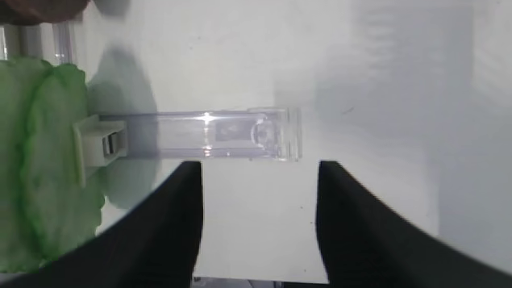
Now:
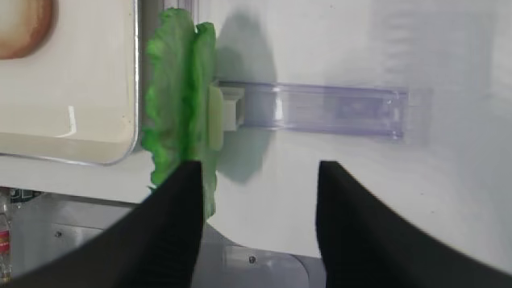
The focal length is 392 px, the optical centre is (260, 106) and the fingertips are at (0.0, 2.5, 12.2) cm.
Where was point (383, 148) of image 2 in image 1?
[264, 168]
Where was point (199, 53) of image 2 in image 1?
[39, 97]
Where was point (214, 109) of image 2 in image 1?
[77, 146]
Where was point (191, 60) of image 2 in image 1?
[30, 105]
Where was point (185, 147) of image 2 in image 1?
[20, 195]
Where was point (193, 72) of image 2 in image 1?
[29, 117]
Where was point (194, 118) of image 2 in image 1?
[25, 164]
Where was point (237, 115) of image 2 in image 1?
[111, 149]
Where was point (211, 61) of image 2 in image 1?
[75, 100]
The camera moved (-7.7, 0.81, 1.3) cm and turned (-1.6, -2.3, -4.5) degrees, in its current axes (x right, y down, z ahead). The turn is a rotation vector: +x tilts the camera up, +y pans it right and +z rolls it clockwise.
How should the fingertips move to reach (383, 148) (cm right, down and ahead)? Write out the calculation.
In image 1: (264, 168)
Lens distortion: small
With the camera's turn undone = (264, 168) rotated by (1.6, 2.3, 4.5) degrees = (275, 158)
Parallax in x = 275 - 383 = -108 px
Pixels from centre = 275 - 260 = 15 px
Depth = (focal length * move right - pixels from centre * move ahead) / parallax = (392 * (-7.7) - 15 * 1.3) / (-108) = (-3018.4 - 19.5) / (-108) = -3037.9 / (-108) = 28.1 cm
Right of the camera = (x - centre x) * depth / focal length = (383 - 260) * 28.1 / 392 = 8.8 cm
Down from the camera = (y - centre y) * depth / focal length = (148 - 106) * 28.1 / 392 = 3.0 cm
From the fingertips = (right, down, depth) - fingertips = (8.8, 3.0, 28.1) - (0.0, 2.5, 12.2) = (8.8, 0.5, 15.9) cm
If I closed now, would that point be between the fingertips? no
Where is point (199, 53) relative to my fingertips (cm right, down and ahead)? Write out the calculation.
In image 1: (39, 97)
Lens distortion: small
With the camera's turn undone = (39, 97) rotated by (1.6, 2.3, 4.5) degrees = (61, 70)
Parallax in x = 61 - 199 = -138 px
Pixels from centre = 61 - 260 = -199 px
Depth = (focal length * move right - pixels from centre * move ahead) / parallax = (392 * (-7.7) - (-199) * 1.3) / (-138) = (-3018.4 - (-258.7)) / (-138) = -2759.7 / (-138) = 20.0 cm
Right of the camera = (x - centre x) * depth / focal length = (199 - 260) * 20.0 / 392 = -3.1 cm
Down from the camera = (y - centre y) * depth / focal length = (53 - 106) * 20.0 / 392 = -2.7 cm
From the fingertips = (right, down, depth) - fingertips = (-3.1, -2.7, 20.0) - (0.0, 2.5, 12.2) = (-3.1, -5.2, 7.8) cm
If I closed now, would that point be between the fingertips? no
